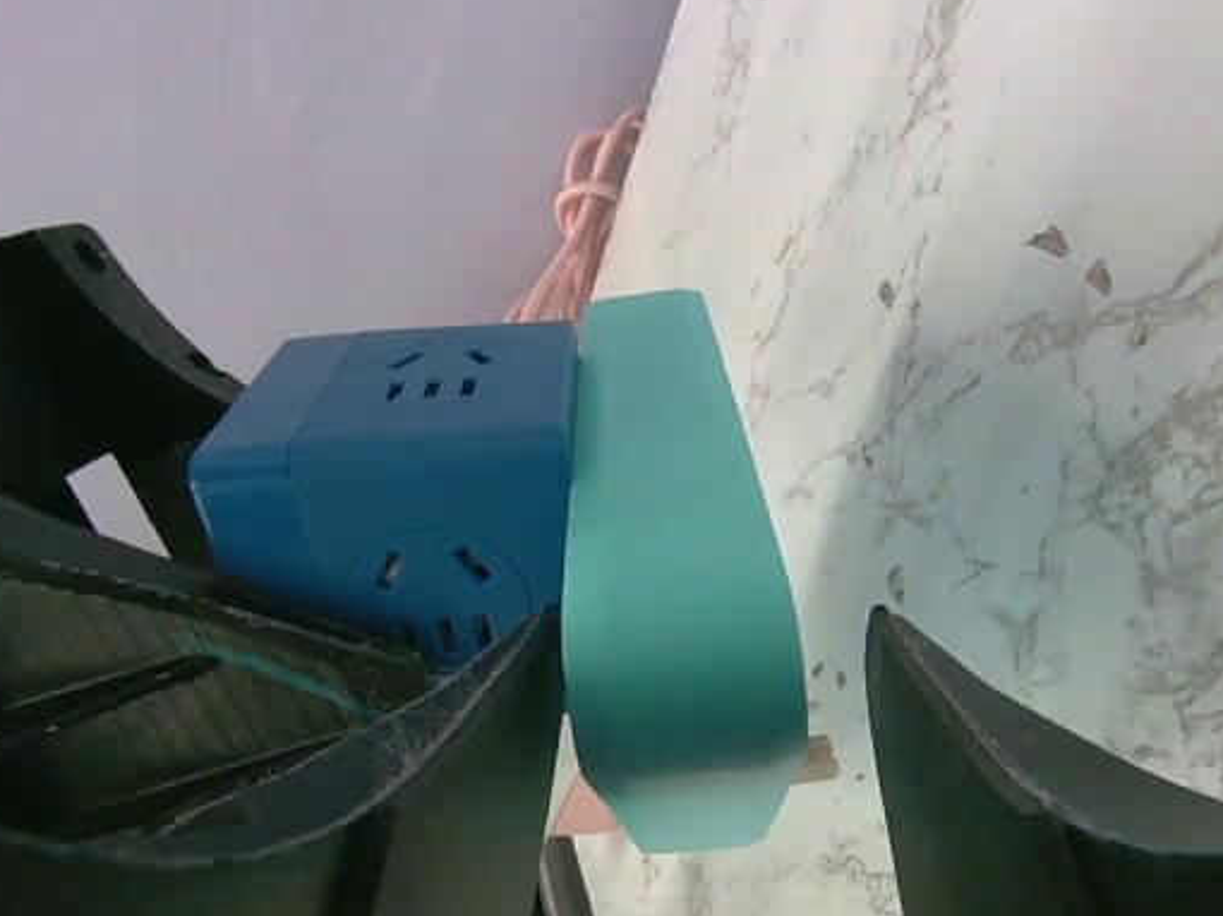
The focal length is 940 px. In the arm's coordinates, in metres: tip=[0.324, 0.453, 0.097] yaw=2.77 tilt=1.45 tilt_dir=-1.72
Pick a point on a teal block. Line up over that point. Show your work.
Teal block: pixel (679, 636)
Spot straight below the gripper: (1079, 692)
Gap right in the image: about 0.016 m (measured in the arm's xy plane; from this camera angle, the point appears left of the landing spot)
Gap up in the image: about -0.007 m (measured in the arm's xy plane; from this camera angle, the point appears above the landing spot)
Image right, in the arm's axes = (cos(yaw), sin(yaw)) = (cos(2.77), sin(2.77)) = (-0.932, 0.363)
Image up, in the arm's axes = (-sin(yaw), cos(yaw)) = (-0.363, -0.932)
Move = gap right * image right + gap up * image up = 0.016 * (-0.932, 0.363) + (-0.007) * (-0.363, -0.932) = (-0.012, 0.012) m
New position = tip + move = (0.324, 0.453) + (-0.012, 0.012) = (0.312, 0.465) m
Length of the move = sqrt((-0.012)^2 + 0.012^2) = 0.017 m
Lined up already (within 0.02 m)? 0.017 < 0.02, so yes
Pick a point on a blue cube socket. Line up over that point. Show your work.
Blue cube socket: pixel (382, 485)
Spot straight below the gripper: (1079, 692)
Gap right in the image: about -0.013 m
Gap up in the image: about 0.021 m
Image right, in the arm's axes = (cos(yaw), sin(yaw)) = (cos(2.77), sin(2.77)) = (-0.932, 0.363)
Image up, in the arm's axes = (-sin(yaw), cos(yaw)) = (-0.363, -0.932)
Move = gap right * image right + gap up * image up = -0.013 * (-0.932, 0.363) + 0.021 * (-0.363, -0.932) = (0.004, -0.024) m
New position = tip + move = (0.324, 0.453) + (0.004, -0.024) = (0.328, 0.429) m
Length of the move = sqrt(0.004^2 + (-0.024)^2) = 0.024 m
Lined up already (within 0.02 m)? 0.024 >= 0.02, so no
